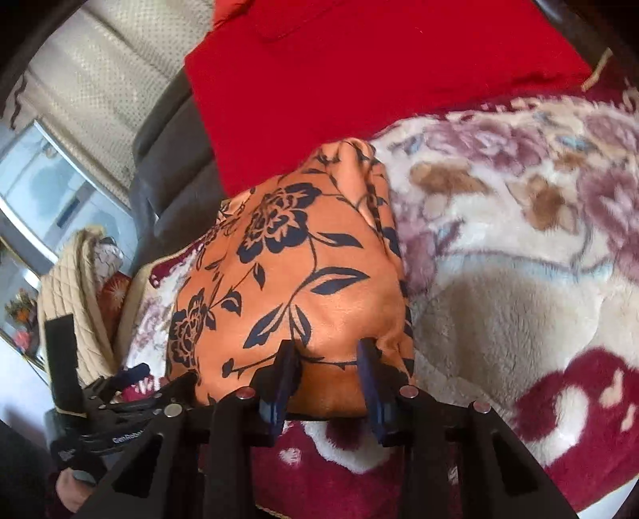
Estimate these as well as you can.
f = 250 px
The range from the camera to the spot at 342,278 is 119 mm.
The cloth seen at 296,272 is at a depth of 133 mm.
Relative to the camera, the spot at 186,264 sits at a depth of 532 mm.
Checking the spot at 127,236 against the spot at 362,357, the one with less depth is the spot at 362,357.
The distance from the camera to the spot at 444,337 is 110 mm.
